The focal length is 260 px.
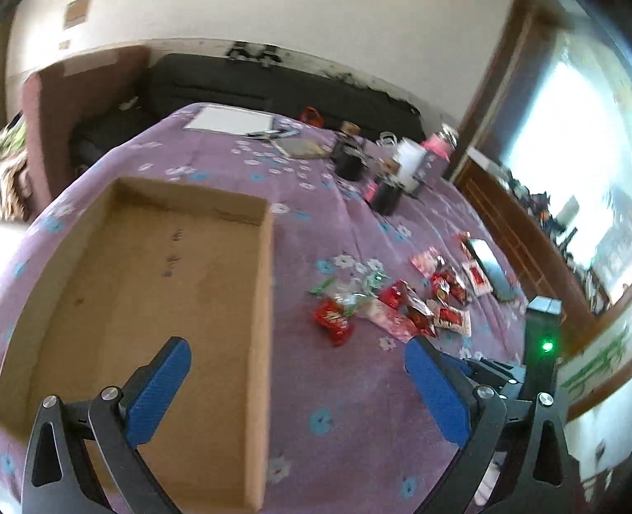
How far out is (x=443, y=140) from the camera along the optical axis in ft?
1.847

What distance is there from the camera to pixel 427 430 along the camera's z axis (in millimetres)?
191

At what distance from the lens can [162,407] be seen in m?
0.071

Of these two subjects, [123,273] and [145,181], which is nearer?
[123,273]

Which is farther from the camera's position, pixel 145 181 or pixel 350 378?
pixel 145 181

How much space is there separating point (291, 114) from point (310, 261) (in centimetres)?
133.7

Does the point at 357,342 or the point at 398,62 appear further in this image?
the point at 398,62

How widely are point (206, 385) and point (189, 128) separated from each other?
512 millimetres

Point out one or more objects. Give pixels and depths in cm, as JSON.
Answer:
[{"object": "shallow cardboard tray", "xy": [145, 282], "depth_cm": 19.8}]

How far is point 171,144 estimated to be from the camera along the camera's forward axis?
382 mm

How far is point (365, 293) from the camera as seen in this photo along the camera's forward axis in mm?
286

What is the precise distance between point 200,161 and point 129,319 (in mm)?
295

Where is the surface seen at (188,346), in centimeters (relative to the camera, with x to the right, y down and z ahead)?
(-5.8, 4.1, 10.2)

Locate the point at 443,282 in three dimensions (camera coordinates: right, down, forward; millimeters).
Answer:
(185, 35, 337)

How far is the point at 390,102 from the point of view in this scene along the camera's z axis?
142.9 centimetres

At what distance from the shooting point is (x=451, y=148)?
1.870 ft

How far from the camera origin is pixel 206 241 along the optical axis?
260mm

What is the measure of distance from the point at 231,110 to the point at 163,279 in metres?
0.562
